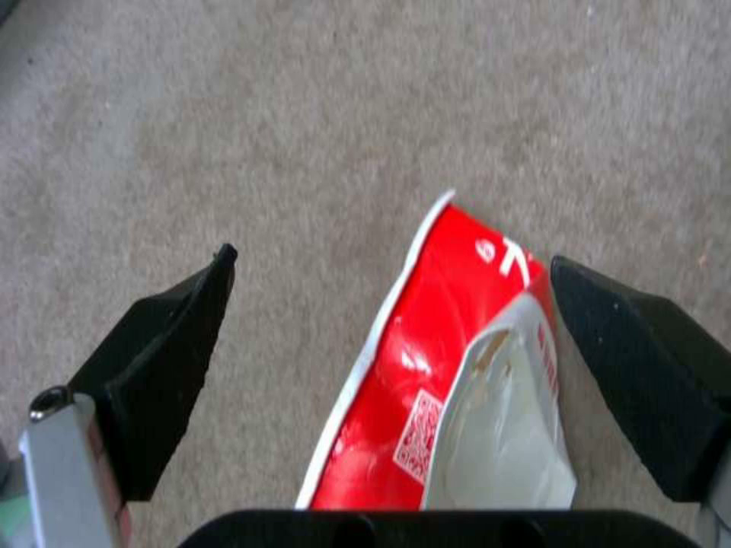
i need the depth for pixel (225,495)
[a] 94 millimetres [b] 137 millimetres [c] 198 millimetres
c
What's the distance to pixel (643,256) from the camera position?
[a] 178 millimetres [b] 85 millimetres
a
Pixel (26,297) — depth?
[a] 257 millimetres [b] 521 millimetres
a
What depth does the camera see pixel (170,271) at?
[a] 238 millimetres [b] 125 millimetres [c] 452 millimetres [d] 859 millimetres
a
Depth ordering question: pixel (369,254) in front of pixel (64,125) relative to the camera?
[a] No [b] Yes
b
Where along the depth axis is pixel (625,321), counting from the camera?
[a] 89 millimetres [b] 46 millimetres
a
